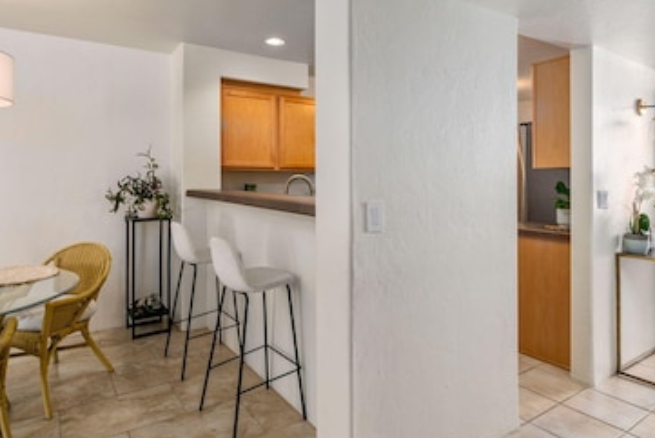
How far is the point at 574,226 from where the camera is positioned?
278 cm

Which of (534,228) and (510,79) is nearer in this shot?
(510,79)

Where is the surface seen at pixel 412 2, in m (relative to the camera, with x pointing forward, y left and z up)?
(1.65, -0.35, 0.91)

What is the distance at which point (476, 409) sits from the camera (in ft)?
6.90

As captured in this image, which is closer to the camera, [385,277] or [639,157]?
[385,277]

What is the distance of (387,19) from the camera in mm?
1582

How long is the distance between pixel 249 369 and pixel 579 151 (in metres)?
2.61

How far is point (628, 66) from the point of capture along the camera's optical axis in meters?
2.89

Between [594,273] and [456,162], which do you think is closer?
[456,162]

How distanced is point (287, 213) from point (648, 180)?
2748 mm

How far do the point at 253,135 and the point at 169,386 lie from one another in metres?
2.26

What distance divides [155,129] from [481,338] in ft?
10.3

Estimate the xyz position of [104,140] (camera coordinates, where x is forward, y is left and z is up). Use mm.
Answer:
(3488, 1935, 696)

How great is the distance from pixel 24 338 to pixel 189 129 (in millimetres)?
1908

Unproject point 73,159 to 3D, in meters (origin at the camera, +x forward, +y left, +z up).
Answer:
(3.38, 2.13, 0.52)

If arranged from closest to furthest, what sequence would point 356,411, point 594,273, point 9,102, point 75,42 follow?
point 356,411 < point 9,102 < point 594,273 < point 75,42

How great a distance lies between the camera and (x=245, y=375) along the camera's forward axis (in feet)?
9.44

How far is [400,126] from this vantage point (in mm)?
1665

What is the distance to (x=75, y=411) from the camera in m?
2.43

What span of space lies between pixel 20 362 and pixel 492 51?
12.1 ft

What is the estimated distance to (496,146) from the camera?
2.06 m

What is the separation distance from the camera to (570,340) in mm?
2934

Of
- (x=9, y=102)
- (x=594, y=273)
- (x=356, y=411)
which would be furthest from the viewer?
(x=594, y=273)
